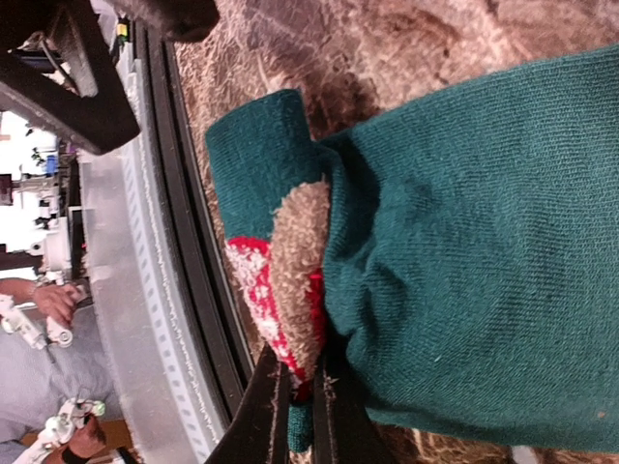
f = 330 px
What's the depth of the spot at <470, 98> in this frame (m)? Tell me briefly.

It's about 0.054 m away.

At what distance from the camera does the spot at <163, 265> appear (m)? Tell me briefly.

Approximately 0.186 m.

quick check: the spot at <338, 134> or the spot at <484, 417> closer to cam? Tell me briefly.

Pretty sure it's the spot at <484, 417>.

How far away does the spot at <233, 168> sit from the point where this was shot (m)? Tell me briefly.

Estimated at 0.076 m.

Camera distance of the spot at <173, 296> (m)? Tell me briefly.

Its depth is about 0.182 m.

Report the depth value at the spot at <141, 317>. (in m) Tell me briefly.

Close to 0.247 m.

